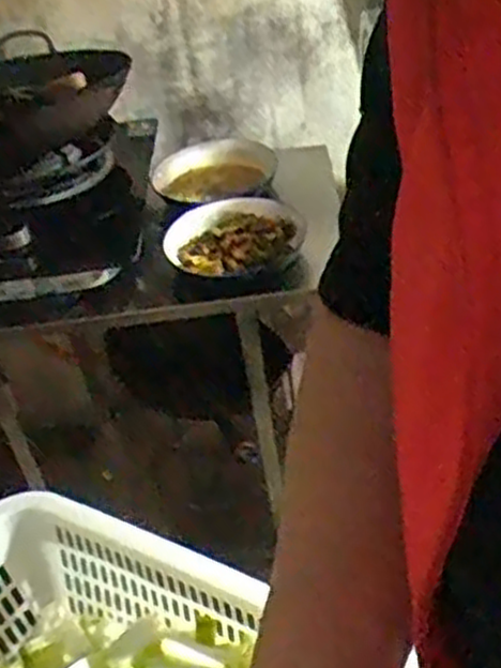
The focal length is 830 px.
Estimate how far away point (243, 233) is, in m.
1.172
